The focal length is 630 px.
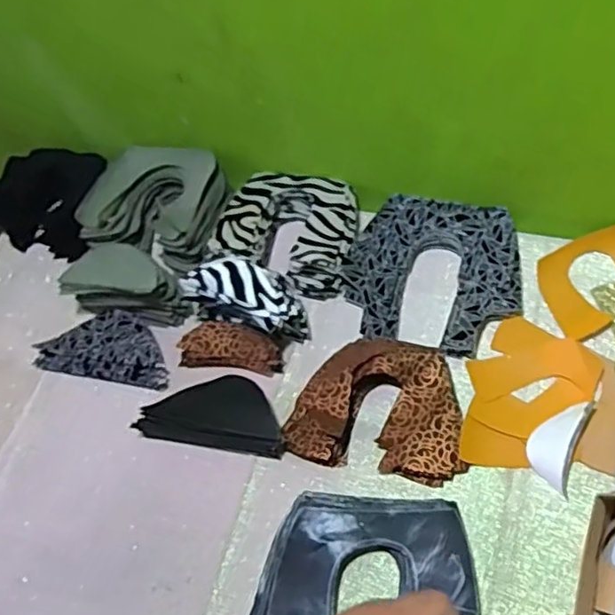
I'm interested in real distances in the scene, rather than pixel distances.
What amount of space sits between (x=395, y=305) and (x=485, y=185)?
0.569ft

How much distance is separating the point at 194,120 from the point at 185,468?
0.40m

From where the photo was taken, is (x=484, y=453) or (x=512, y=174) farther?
(x=512, y=174)

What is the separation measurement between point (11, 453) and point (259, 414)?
0.927 feet

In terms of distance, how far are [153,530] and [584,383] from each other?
1.517ft

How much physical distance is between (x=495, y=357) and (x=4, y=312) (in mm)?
592

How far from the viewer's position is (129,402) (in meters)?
0.74

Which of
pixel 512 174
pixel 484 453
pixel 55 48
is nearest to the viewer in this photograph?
pixel 484 453

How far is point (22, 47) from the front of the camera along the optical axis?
81.8cm

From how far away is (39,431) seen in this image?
76.0 centimetres

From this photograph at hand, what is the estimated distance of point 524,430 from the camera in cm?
60.4

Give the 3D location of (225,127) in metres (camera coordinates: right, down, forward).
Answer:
(-0.079, -0.201, 0.791)

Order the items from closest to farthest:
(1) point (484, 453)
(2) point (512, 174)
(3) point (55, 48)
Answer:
(1) point (484, 453) < (2) point (512, 174) < (3) point (55, 48)

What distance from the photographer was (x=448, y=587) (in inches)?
20.59

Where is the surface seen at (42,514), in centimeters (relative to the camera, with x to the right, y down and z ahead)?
(-25.7, 21.8, 70.0)

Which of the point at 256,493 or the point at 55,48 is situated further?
the point at 55,48

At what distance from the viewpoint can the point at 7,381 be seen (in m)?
0.80

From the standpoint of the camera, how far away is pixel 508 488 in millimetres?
581

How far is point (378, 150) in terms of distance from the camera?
74.0 cm

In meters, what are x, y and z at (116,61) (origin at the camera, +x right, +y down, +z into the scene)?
(-0.188, -0.257, 0.770)

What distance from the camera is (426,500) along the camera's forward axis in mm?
577

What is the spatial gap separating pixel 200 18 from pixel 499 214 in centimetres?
36.1
